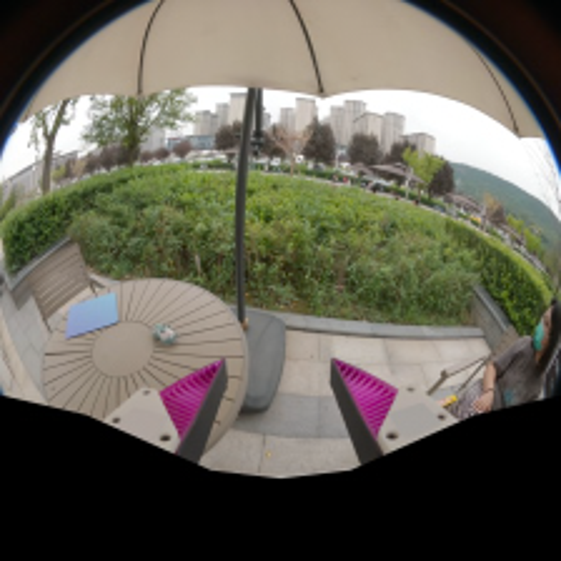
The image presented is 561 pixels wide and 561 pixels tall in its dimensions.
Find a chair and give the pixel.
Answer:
(51,271)

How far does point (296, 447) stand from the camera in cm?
100.3

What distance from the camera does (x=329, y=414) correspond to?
1214 millimetres

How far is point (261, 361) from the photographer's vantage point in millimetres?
1387

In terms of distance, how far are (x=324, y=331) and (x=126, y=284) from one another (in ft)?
5.213

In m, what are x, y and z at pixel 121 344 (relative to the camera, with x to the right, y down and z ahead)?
(-0.499, 0.203, 0.527)

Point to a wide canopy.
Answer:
(301, 46)

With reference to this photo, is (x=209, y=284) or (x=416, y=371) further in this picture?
(x=209, y=284)

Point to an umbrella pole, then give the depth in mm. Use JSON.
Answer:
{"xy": [241, 239], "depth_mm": 1141}

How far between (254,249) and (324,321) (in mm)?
903

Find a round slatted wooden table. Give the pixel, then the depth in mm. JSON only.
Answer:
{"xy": [126, 371], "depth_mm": 452}

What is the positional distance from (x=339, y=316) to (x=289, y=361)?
718 millimetres

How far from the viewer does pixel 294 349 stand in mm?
1702

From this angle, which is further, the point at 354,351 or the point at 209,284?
the point at 209,284

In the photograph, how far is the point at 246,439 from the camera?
3.348ft

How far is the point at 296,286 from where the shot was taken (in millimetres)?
1981

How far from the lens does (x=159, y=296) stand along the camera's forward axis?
75.9 centimetres

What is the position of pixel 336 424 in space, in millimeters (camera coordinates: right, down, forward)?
(360, 929, 1145)

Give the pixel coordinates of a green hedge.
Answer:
(326, 246)

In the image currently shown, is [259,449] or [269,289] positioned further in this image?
[269,289]

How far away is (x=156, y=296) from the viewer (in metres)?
0.757

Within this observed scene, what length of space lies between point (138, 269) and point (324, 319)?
2.078 metres
